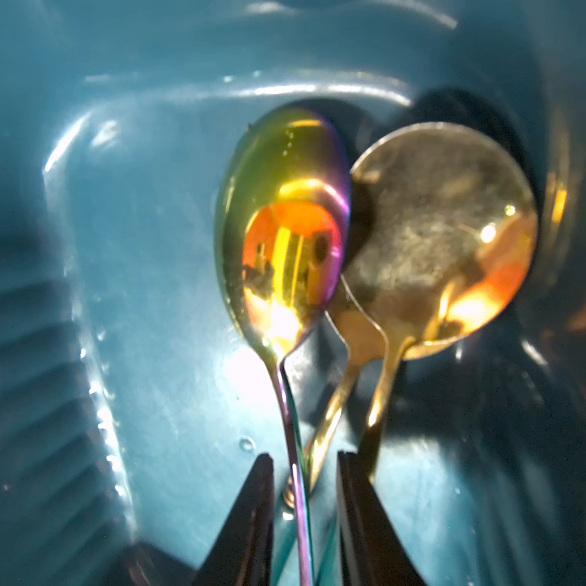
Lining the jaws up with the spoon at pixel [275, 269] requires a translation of 0.7 centimetres to the left and 5.8 centimetres up.
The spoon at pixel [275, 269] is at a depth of 7.3 centimetres.
